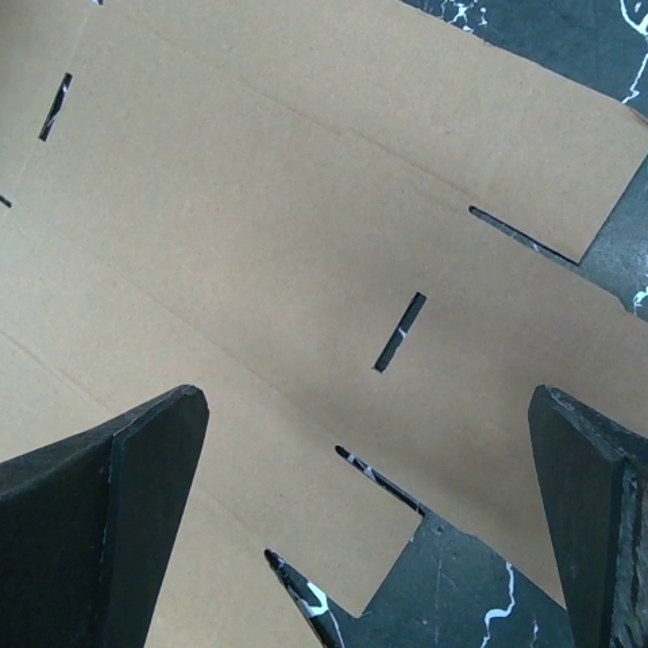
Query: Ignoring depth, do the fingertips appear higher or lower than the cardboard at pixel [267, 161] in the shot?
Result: lower
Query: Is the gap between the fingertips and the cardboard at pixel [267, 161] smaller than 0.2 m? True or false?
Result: true
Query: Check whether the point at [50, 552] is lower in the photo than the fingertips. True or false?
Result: true
